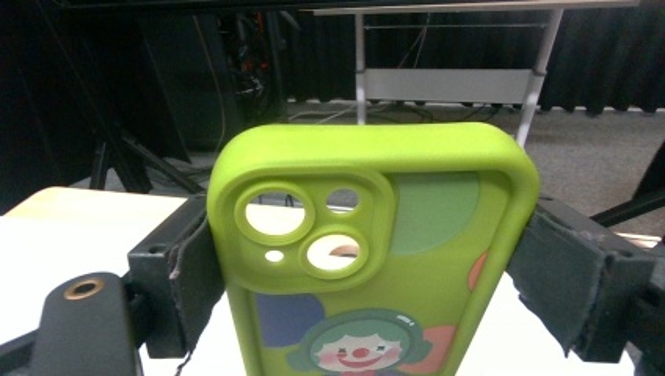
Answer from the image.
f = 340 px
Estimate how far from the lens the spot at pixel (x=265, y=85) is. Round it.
193cm, roughly.
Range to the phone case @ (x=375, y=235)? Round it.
Its depth is about 8cm.
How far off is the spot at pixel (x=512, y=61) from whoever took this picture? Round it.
175cm, roughly.
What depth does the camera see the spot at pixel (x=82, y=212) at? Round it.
It's 50cm away.
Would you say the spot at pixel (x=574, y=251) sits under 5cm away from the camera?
no
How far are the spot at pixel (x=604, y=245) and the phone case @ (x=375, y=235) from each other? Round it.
It comes to 4cm.
